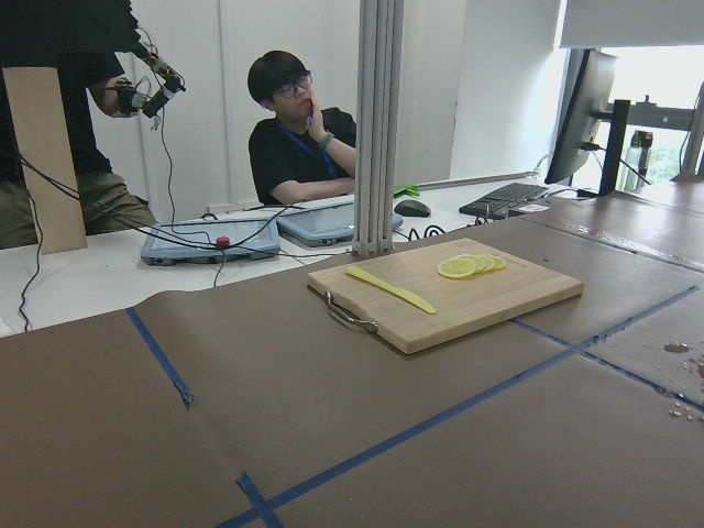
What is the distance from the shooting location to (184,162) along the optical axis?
8.383 ft

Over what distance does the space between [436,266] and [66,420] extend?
52.2cm

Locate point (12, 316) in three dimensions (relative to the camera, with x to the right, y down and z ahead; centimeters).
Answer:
(-57.8, 8.4, 86.7)

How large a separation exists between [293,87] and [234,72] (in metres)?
0.958

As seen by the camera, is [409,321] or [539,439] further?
[409,321]

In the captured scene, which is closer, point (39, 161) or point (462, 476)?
point (462, 476)

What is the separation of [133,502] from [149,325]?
0.943ft

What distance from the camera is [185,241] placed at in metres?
1.139

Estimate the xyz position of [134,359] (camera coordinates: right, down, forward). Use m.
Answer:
(-0.241, 0.102, 0.566)

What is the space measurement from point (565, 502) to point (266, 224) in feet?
3.234

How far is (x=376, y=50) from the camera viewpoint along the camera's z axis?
72.8 cm

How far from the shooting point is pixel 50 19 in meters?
1.021

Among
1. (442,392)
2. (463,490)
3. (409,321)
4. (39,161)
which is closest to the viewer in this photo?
(463,490)

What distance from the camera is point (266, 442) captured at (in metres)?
0.446

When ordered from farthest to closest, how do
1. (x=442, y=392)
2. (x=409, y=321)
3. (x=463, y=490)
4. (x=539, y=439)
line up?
(x=409, y=321), (x=442, y=392), (x=539, y=439), (x=463, y=490)

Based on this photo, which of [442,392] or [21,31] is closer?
[442,392]

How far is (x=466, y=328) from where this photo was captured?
0.619 m

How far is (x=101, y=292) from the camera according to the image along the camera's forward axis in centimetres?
96.3

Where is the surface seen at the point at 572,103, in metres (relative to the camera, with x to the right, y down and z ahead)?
(0.518, -0.384, 1.204)

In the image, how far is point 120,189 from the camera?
1.562 meters

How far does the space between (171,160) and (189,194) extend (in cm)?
19.5

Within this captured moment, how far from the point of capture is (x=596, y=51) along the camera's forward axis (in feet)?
3.992

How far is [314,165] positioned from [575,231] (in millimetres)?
1072
